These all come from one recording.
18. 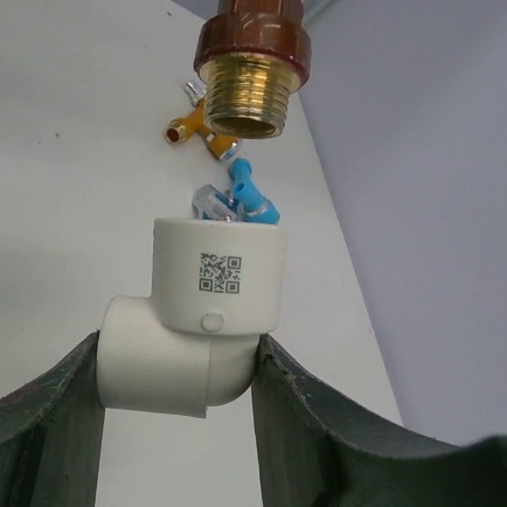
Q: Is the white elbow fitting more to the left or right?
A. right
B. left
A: B. left
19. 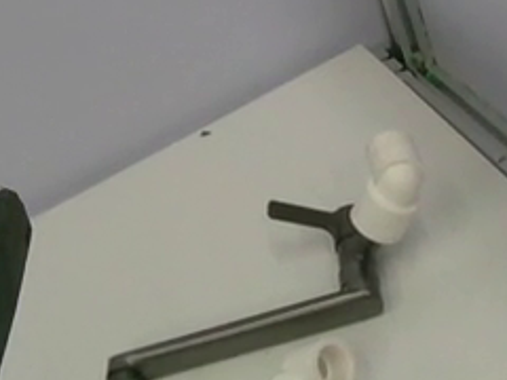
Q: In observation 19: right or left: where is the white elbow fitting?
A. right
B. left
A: A. right
